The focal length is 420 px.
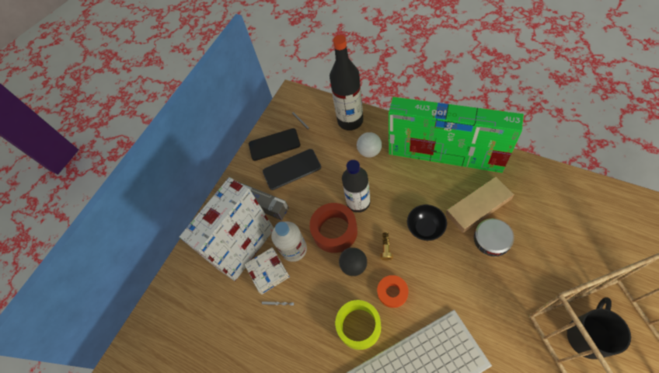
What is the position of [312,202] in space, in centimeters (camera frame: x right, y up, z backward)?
(-4.6, -4.2, -111.3)

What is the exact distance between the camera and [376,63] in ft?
8.337

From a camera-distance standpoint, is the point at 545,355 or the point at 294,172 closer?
the point at 545,355

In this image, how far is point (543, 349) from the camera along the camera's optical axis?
883 mm

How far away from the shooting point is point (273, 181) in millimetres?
1148

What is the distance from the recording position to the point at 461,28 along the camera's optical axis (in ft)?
8.492

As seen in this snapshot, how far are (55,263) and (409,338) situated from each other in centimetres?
77.2

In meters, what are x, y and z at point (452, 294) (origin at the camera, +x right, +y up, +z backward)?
(0.279, -0.246, -0.958)

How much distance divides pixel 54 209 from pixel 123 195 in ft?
5.517

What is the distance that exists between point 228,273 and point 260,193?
22.2 cm

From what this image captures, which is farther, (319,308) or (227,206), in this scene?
(319,308)

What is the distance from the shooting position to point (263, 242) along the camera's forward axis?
1.070m

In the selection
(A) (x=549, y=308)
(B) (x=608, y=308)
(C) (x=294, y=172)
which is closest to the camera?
(B) (x=608, y=308)

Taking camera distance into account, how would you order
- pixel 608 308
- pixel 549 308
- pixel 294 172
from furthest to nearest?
pixel 294 172 > pixel 549 308 > pixel 608 308

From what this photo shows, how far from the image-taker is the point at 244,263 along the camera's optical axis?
1035 millimetres

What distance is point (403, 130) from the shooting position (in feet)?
3.406

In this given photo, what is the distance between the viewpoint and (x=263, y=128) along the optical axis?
1.248m

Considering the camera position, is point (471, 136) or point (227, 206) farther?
point (471, 136)

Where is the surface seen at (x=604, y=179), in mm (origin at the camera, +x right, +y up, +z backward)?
(677, 18, -1042)

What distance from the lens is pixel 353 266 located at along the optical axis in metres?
0.956

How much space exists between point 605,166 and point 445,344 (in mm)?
1643

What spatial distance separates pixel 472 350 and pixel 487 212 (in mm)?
317

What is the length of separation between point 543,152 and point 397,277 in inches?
59.82
